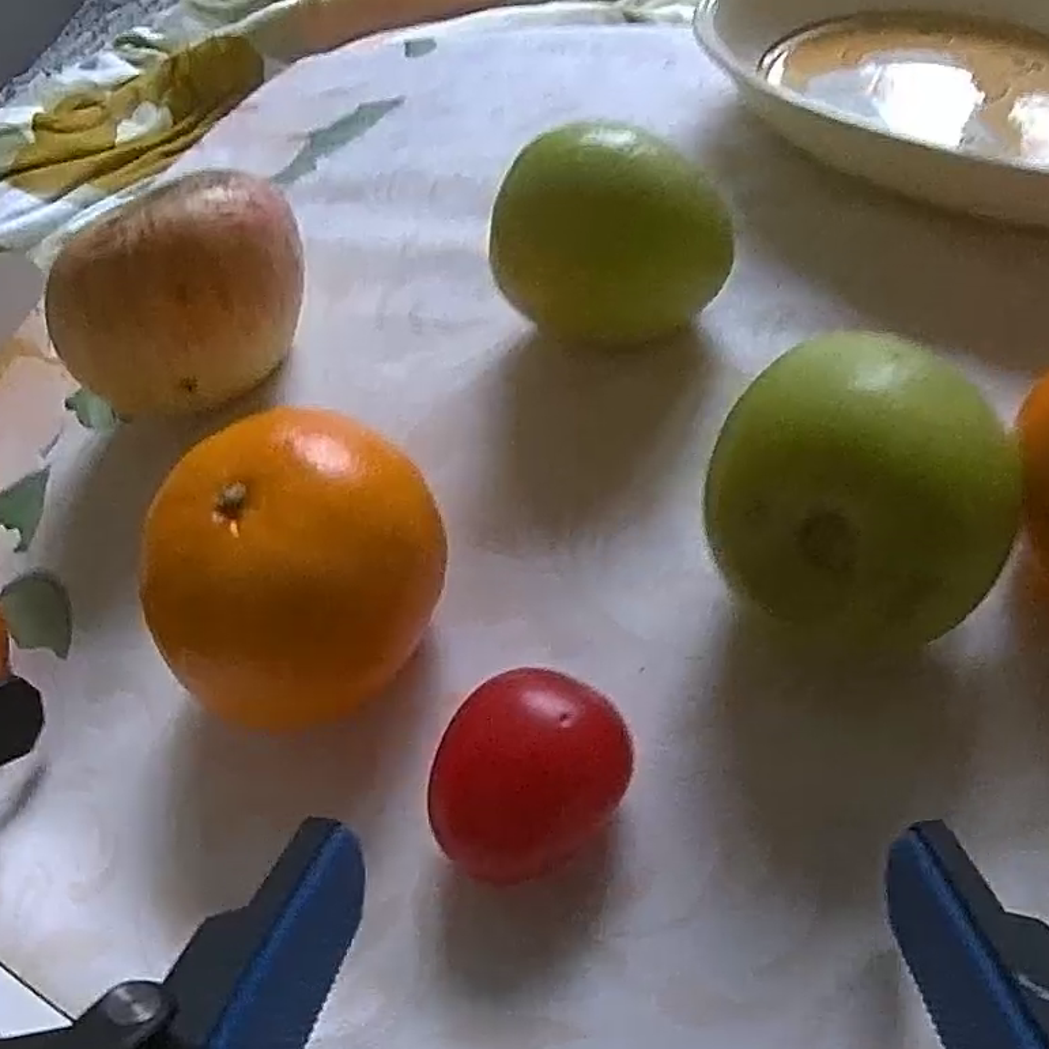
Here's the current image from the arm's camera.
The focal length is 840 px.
| required jaw opening for the red tomato at (531, 770) | 28 mm |
| sensor-to-red tomato at (531, 770) distance | 120 mm |
